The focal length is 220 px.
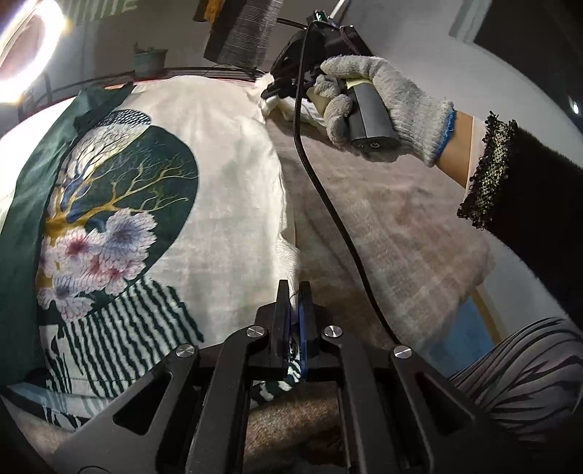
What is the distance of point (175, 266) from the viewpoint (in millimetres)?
151

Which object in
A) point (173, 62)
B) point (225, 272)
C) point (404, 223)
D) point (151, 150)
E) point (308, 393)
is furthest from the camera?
point (173, 62)

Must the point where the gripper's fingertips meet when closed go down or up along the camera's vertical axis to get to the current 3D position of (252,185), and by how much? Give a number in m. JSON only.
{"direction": "up", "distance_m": 0.086}

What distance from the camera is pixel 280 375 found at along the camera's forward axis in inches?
2.63

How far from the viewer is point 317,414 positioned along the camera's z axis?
11.6cm

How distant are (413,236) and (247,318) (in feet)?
0.802

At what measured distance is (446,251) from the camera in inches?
11.36

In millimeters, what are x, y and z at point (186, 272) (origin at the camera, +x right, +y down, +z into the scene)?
(-78, 29, 152)

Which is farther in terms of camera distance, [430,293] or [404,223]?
[404,223]

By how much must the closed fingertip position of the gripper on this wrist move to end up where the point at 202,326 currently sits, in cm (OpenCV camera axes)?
(-6.0, 2.8, 0.2)

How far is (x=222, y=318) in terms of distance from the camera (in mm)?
141

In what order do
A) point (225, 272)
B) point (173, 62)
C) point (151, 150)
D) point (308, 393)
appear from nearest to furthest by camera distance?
point (308, 393) < point (225, 272) < point (151, 150) < point (173, 62)

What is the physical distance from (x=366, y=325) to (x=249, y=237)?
126mm

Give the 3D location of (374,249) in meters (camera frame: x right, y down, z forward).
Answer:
(0.091, 0.018, 0.233)

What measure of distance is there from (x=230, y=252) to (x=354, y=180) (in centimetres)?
21.6

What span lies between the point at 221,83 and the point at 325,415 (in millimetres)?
580

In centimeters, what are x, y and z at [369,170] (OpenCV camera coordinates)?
(13.0, -10.5, 35.0)

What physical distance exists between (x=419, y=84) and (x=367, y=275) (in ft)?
3.746

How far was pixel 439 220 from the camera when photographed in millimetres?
345

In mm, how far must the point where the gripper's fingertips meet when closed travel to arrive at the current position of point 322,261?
74

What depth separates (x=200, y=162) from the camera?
229 mm

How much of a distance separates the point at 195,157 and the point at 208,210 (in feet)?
0.277

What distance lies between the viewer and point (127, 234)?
0.493ft

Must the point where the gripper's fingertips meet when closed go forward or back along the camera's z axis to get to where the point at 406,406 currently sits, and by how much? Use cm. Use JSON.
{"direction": "back", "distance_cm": 8.7}

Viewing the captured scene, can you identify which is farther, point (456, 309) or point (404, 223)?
point (404, 223)

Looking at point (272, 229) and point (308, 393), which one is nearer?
point (308, 393)

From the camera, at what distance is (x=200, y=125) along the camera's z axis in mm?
276
